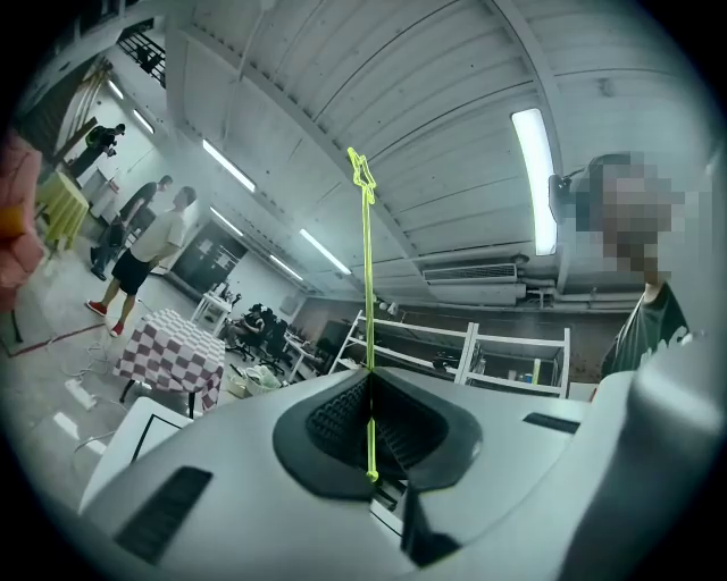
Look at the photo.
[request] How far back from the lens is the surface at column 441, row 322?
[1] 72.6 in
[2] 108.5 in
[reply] [2] 108.5 in
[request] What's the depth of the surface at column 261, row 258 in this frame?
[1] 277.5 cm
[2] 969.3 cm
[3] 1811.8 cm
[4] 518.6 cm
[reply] [4] 518.6 cm
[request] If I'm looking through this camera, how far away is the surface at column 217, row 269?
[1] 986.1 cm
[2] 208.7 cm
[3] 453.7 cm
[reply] [3] 453.7 cm
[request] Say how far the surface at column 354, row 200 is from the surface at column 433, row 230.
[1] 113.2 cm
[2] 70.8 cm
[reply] [1] 113.2 cm
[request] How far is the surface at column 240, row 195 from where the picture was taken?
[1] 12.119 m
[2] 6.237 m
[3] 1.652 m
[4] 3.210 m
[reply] [4] 3.210 m
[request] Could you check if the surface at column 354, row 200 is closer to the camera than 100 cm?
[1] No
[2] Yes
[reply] [1] No
